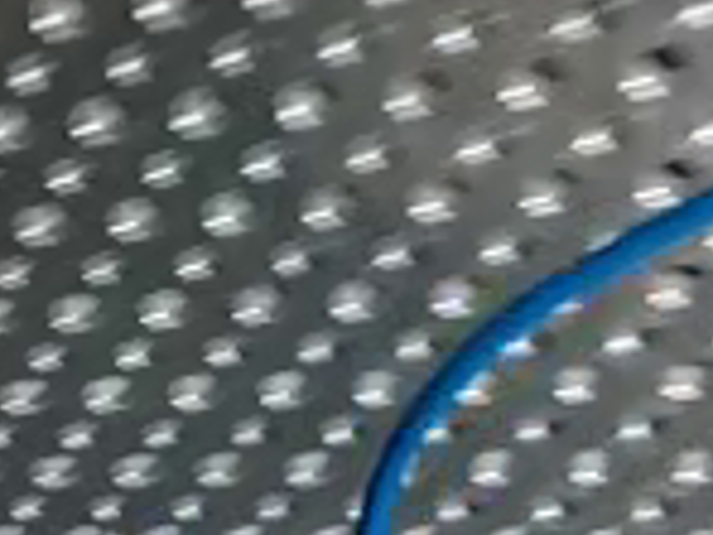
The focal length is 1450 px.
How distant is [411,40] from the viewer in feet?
0.810

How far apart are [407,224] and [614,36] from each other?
0.051 metres

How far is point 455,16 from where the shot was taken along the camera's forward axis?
24.3cm

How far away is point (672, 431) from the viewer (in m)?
0.272

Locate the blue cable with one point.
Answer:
(696, 214)

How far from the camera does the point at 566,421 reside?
0.277 metres

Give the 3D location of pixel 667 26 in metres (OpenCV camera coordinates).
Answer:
(0.049, -0.038, 0.235)

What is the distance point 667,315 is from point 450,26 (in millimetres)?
65

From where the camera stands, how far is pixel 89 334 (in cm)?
29.5

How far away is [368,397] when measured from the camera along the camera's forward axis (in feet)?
0.938

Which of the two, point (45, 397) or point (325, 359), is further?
point (45, 397)

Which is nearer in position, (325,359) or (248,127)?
(248,127)

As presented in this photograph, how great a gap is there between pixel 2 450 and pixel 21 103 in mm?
85

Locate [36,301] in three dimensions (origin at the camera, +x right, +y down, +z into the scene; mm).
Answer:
(-65, 7, 294)

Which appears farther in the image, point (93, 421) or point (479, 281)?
point (93, 421)

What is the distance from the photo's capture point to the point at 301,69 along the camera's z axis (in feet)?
0.835

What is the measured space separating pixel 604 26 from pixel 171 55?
0.247ft

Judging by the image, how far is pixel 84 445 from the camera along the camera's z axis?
0.311 metres
